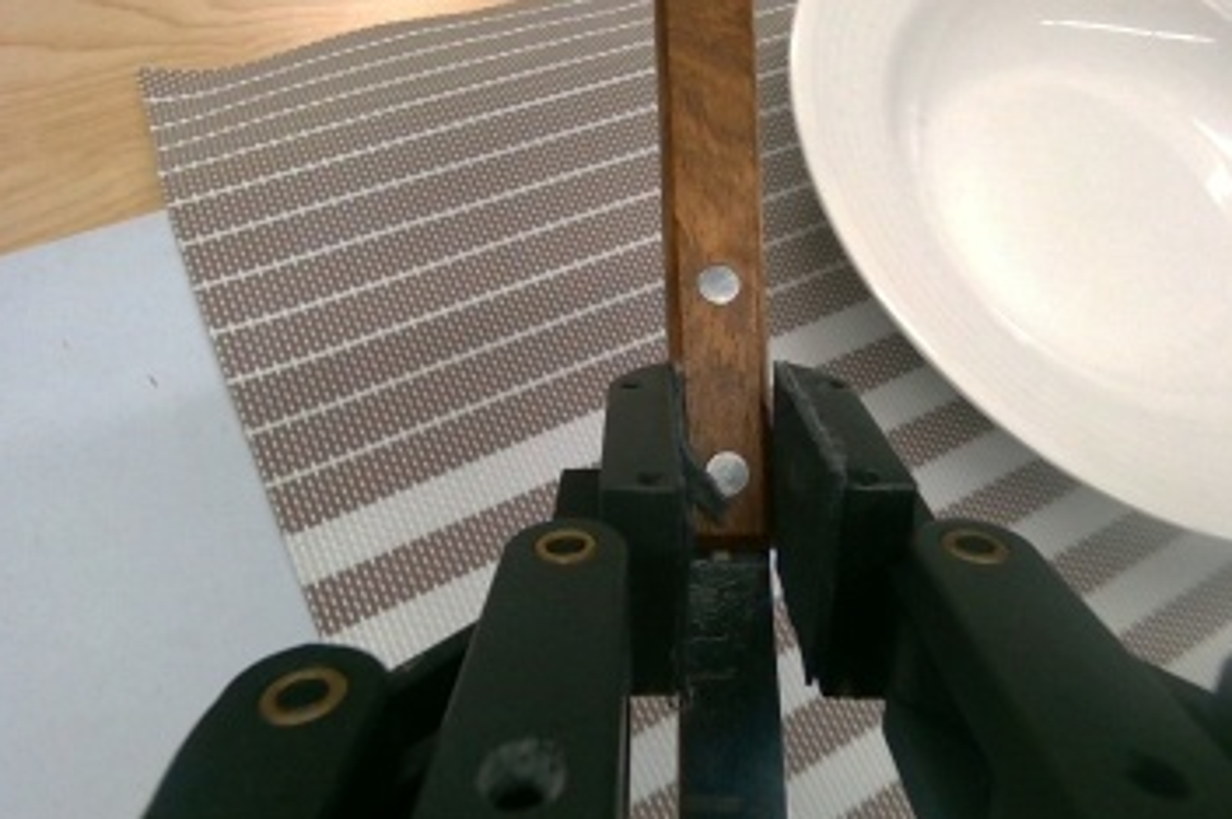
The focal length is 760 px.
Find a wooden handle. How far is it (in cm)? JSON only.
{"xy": [712, 211], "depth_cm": 10.1}
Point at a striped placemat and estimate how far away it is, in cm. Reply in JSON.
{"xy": [432, 264], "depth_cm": 18.8}
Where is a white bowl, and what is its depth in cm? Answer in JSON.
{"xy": [1132, 225], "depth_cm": 22.3}
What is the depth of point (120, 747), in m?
0.143
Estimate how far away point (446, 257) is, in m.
0.190
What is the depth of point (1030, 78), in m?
0.230
